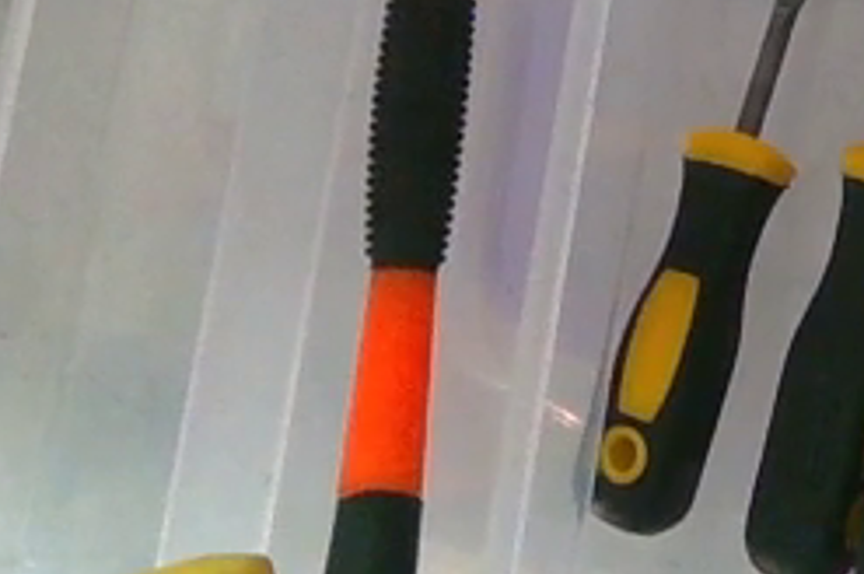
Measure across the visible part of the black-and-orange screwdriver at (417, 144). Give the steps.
Physical size: about 1.3 cm
Edges: (371, 140), (458, 148)
Size in pixels = sqrt((458 - 371)^2 + (148 - 140)^2) = 87 px
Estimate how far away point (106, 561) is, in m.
0.385
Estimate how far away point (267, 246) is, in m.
0.214
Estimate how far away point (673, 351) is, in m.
0.202
